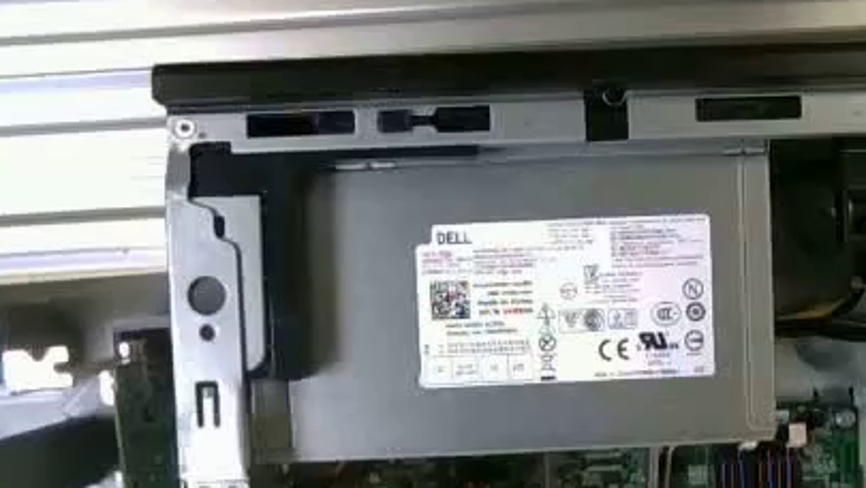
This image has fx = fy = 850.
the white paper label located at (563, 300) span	7.7 cm
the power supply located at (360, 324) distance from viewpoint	22.2 cm
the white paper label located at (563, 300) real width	4.3 cm
